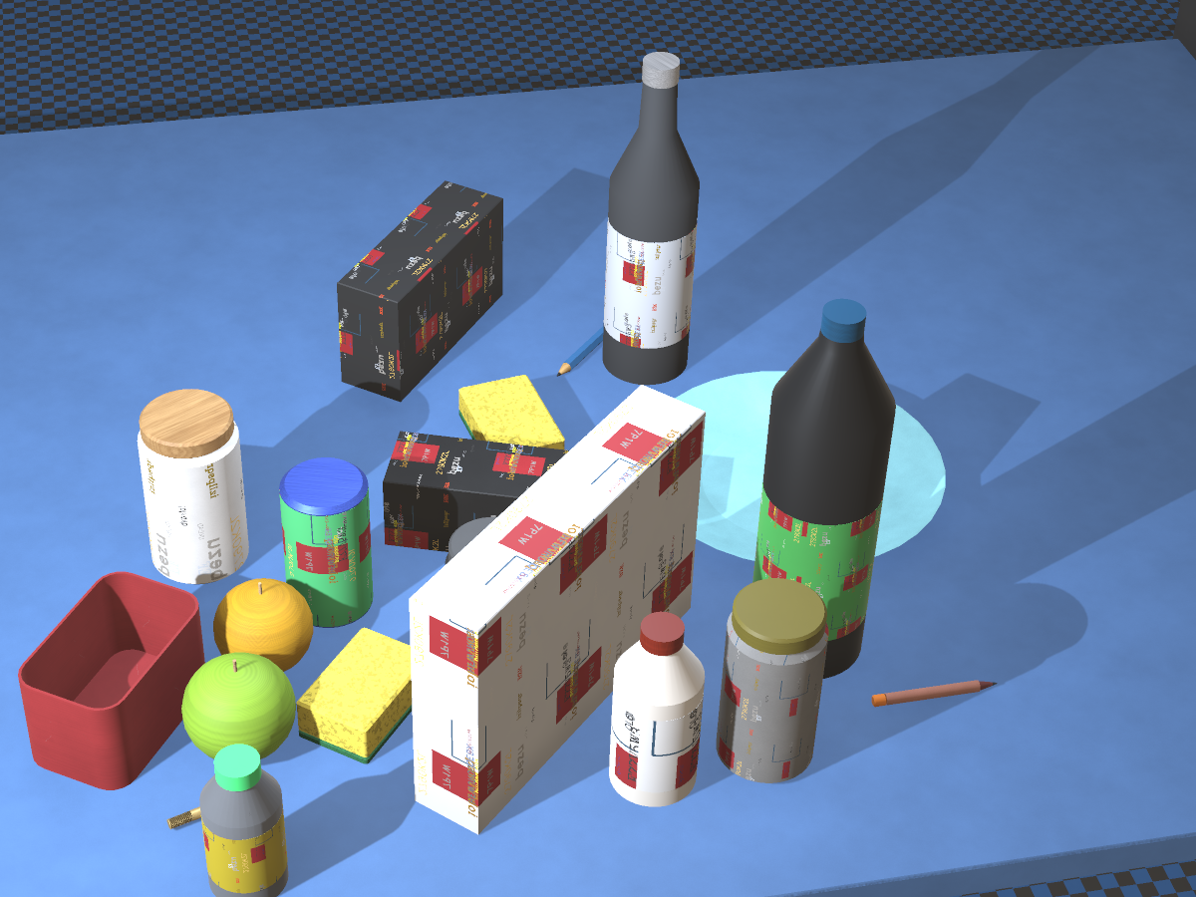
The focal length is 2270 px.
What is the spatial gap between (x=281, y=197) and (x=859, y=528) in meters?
0.819

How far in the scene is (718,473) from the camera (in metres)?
1.894

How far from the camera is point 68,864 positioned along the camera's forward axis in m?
1.553

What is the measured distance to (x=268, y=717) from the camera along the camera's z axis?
159.1cm

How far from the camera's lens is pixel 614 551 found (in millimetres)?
1601

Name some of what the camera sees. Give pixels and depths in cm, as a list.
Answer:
- box [421, 290]: 192.8 cm
- bottle [656, 715]: 155.2 cm

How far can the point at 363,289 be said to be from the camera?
1.907 metres

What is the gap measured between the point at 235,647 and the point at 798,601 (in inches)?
16.39

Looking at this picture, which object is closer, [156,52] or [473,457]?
[473,457]

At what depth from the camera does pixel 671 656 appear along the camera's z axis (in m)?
1.544

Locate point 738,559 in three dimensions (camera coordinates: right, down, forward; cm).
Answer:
(11.2, 8.9, 181.8)

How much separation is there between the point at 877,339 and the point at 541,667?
621 mm

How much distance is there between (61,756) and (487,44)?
2.320 metres

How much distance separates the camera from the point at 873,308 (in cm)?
209.3

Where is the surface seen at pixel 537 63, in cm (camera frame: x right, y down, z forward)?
(-9.8, -62.8, 369.6)

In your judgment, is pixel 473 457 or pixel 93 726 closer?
pixel 93 726

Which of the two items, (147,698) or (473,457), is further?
(473,457)

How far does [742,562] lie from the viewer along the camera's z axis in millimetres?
1815
